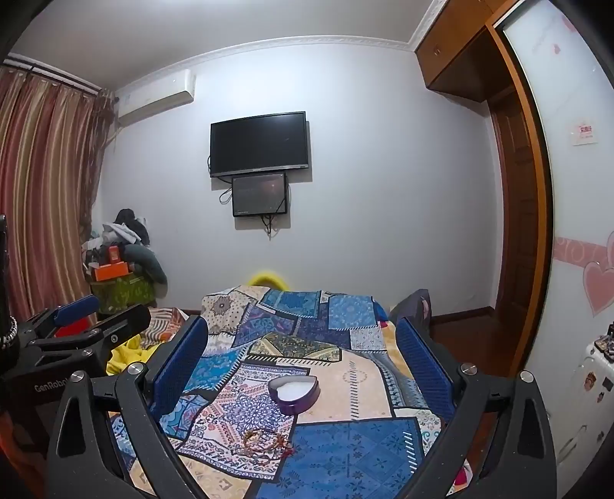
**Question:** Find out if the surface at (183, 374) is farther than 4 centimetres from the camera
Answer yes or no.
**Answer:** Yes.

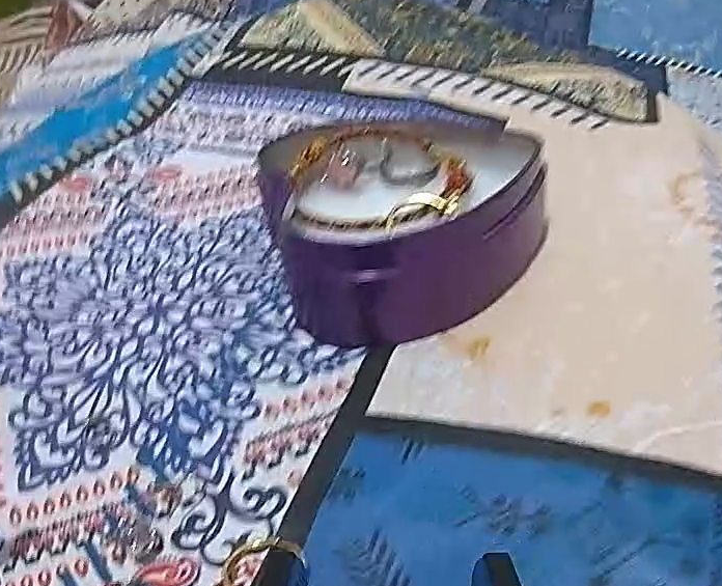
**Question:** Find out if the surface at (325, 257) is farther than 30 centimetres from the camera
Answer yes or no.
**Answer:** No.

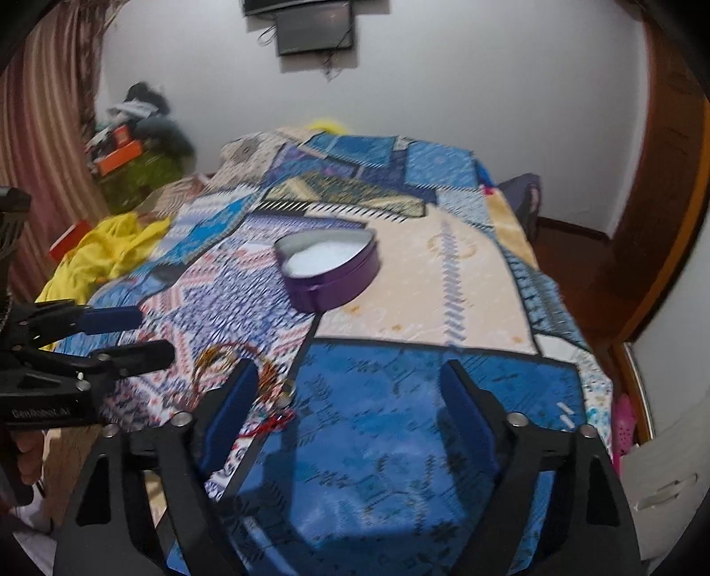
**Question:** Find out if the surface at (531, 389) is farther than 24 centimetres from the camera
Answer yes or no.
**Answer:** No.

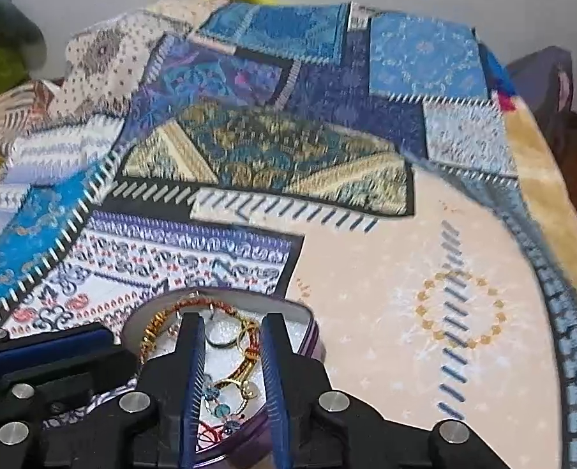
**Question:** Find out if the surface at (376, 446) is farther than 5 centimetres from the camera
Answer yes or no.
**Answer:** Yes.

